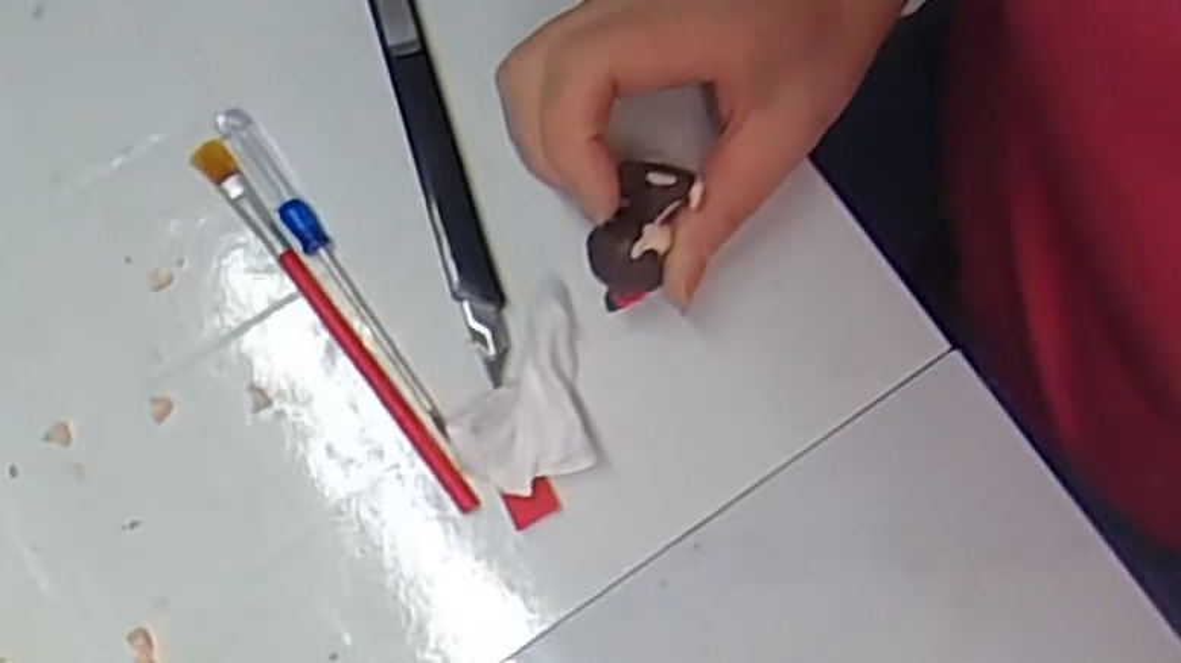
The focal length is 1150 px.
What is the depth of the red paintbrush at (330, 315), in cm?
35.5
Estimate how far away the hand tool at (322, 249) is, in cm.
35.7
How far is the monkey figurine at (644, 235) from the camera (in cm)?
32.9
